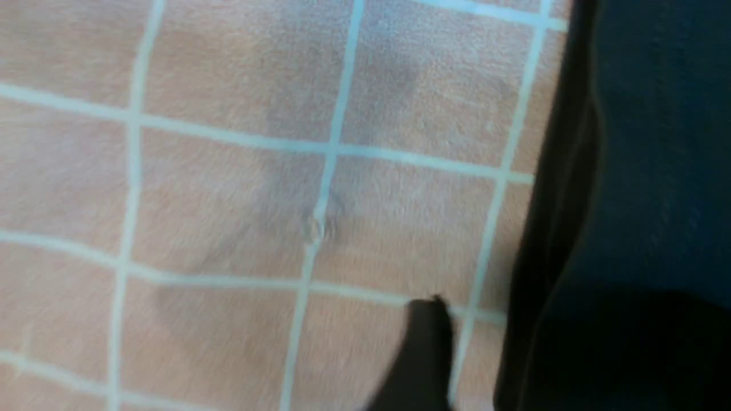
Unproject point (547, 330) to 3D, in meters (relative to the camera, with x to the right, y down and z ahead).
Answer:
(0.047, 0.031, 0.134)

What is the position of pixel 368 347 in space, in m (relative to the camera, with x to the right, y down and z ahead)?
(0.000, 0.039, 0.147)

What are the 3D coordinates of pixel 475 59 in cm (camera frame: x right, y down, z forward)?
(2.7, -3.8, 12.7)

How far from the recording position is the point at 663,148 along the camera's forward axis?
12.6 centimetres

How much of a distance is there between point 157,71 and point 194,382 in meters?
0.088

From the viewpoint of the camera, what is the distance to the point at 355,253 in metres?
0.140

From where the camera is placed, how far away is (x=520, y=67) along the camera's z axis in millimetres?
128

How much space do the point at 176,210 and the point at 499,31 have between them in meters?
0.095

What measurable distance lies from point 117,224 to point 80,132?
0.083ft

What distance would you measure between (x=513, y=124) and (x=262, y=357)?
9.4 centimetres

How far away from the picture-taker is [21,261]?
0.143 metres

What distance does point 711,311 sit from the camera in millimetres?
106

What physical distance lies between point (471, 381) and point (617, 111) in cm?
8.2

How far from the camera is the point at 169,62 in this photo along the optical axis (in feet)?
0.422

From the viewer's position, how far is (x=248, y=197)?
0.137m

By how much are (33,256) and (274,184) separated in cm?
7.1

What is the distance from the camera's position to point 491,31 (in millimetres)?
126

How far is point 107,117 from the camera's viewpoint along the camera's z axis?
13.2cm
